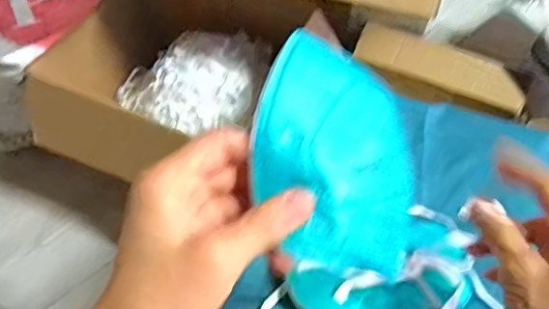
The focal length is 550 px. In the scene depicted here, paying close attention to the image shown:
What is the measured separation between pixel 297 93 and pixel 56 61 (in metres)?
0.846

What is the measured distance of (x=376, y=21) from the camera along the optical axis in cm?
95.9

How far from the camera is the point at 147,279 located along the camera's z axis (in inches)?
10.07

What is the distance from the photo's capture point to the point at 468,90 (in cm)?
89.7

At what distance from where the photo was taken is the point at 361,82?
1.014 ft

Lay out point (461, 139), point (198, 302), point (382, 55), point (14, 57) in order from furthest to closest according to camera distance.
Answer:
point (382, 55) → point (14, 57) → point (461, 139) → point (198, 302)

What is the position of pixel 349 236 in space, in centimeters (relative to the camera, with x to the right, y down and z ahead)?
(3.9, 4.2, 28.6)

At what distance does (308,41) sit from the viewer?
30.0 cm

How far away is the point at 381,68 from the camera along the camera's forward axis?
0.937 meters

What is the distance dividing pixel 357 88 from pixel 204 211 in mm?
108

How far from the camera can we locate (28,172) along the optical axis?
1.084m

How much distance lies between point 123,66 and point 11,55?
0.296m

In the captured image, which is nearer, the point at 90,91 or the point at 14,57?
the point at 14,57

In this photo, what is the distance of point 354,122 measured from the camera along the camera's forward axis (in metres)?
0.299

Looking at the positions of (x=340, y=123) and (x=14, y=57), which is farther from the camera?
(x=14, y=57)

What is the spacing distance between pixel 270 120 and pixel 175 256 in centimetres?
8.3

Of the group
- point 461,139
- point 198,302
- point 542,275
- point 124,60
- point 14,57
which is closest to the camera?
point 198,302

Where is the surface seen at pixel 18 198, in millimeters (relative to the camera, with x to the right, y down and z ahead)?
(-500, 86, 1075)

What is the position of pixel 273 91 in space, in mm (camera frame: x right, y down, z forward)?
(-1, -33, 287)

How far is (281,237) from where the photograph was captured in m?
0.279

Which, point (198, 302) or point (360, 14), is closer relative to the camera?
point (198, 302)

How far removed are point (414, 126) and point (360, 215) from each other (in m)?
0.315

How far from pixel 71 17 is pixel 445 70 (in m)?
0.591
